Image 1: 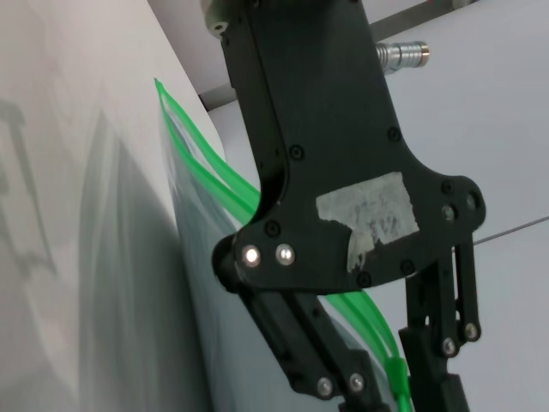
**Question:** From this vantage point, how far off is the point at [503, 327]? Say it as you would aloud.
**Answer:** Fifty-one centimetres

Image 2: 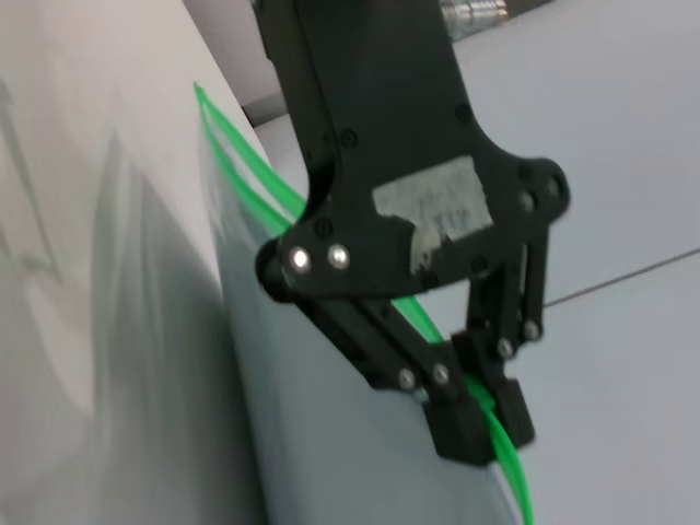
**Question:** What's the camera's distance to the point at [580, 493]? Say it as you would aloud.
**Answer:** Forty-nine centimetres

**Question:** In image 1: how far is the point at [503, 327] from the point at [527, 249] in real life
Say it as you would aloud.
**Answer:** Nine centimetres

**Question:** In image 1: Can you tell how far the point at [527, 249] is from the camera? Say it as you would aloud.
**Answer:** Fifty-four centimetres

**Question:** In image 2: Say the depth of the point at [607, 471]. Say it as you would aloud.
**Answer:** Fifty centimetres

